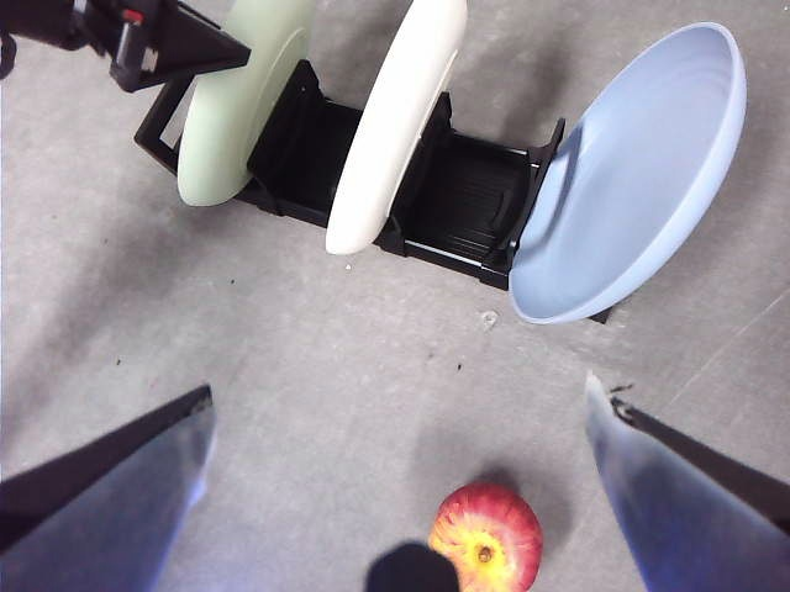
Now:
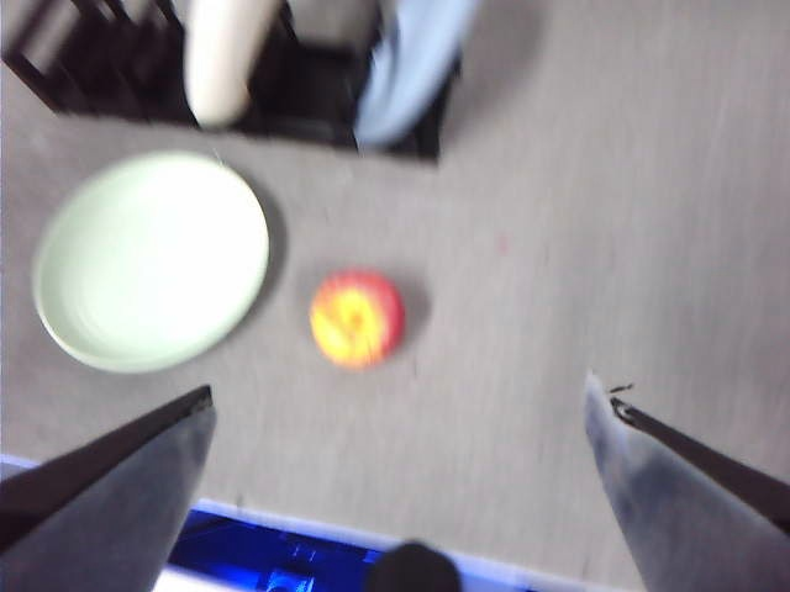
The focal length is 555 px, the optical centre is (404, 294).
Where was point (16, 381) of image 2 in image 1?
hidden
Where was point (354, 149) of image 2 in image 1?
[504, 286]
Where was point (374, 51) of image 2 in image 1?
[544, 168]
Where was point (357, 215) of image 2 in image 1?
[496, 371]
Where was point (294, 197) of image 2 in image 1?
[426, 335]
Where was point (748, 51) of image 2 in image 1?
out of view
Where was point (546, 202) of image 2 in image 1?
[744, 403]
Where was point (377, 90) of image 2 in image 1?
[541, 219]
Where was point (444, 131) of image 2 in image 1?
hidden
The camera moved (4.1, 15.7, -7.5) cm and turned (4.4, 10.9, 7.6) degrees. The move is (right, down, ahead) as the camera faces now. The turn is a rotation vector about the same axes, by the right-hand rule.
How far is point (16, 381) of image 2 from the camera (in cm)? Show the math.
In image 1: hidden, so can't triangulate
Depth by eye ≈ 46.0 cm
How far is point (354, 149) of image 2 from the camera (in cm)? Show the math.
In image 1: (504, 286)
Lens distortion: small
Without the rotation = (504, 286) rotated by (-4.4, -10.9, -7.6) degrees = (399, 322)
Disparity in y = 322 - 149 = 173 px
Pixels from centre = 322 - 294 = 28 px
Depth = (focal length * move down - pixels from centre * move ahead) / disparity = (555 * 15.7 - 28 * (-7.5)) / 173 = (8713.5 - (-210)) / 173 = 8923.5 / 173 = 51.6 cm
